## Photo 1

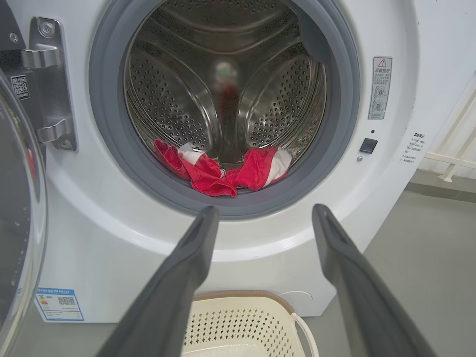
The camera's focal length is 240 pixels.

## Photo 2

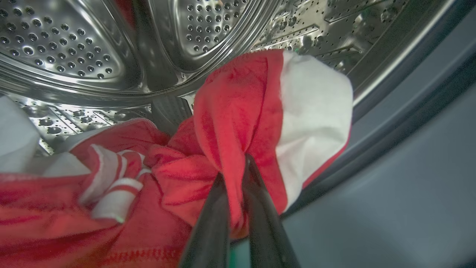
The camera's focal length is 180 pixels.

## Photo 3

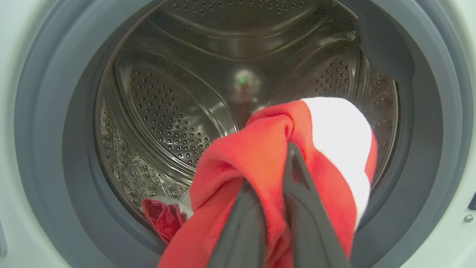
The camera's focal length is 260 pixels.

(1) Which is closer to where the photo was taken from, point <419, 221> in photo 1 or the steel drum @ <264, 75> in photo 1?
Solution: The steel drum @ <264, 75> in photo 1
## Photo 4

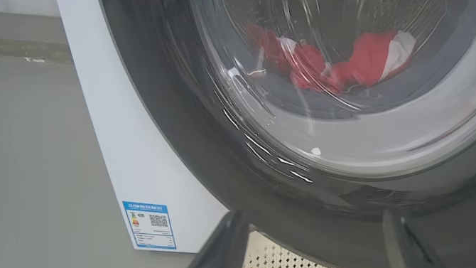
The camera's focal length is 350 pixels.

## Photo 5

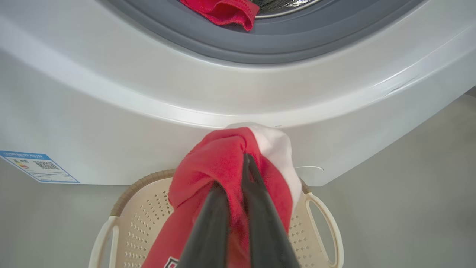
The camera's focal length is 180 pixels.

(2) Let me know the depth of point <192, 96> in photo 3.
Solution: 54.9 centimetres
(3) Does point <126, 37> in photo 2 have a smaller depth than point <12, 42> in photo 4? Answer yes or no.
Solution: Yes
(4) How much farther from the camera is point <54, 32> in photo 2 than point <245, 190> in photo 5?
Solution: 14.1 centimetres
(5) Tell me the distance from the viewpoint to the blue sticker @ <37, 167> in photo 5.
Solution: 27.1 centimetres
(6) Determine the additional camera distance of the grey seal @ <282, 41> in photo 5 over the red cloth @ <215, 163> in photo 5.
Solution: 8.0 centimetres
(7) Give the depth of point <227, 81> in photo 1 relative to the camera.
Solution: 65.1 centimetres
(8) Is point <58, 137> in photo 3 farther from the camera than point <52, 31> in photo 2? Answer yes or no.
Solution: No
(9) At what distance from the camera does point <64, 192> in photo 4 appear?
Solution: 81.6 centimetres
